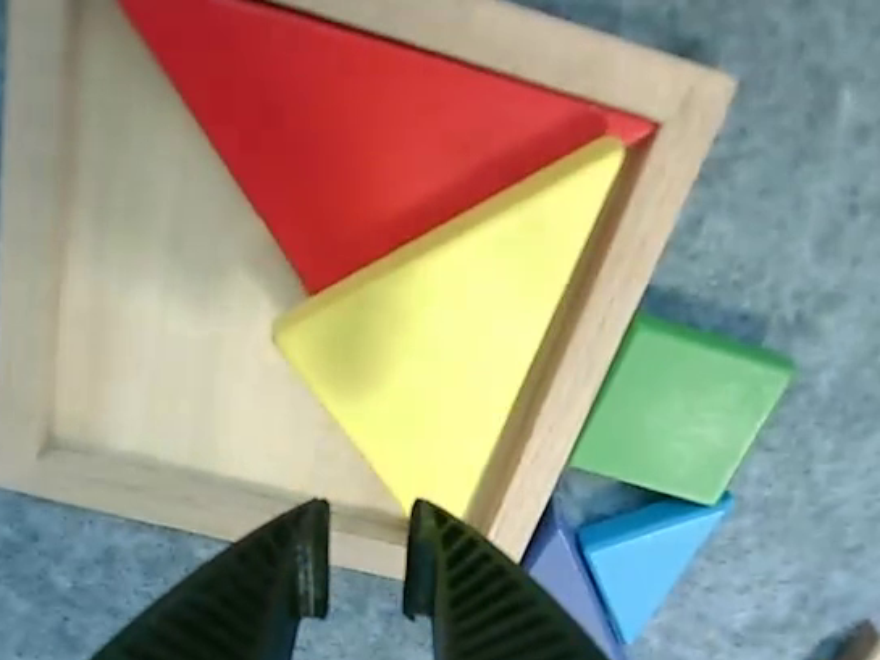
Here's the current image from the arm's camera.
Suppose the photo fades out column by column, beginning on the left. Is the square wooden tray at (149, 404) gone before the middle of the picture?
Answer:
Yes.
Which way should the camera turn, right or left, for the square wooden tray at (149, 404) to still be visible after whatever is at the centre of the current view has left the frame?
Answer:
Left.
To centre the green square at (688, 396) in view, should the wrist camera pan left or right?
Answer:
Right.
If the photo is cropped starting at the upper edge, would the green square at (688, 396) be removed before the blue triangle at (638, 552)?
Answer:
Yes.
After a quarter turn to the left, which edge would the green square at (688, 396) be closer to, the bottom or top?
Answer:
Top.
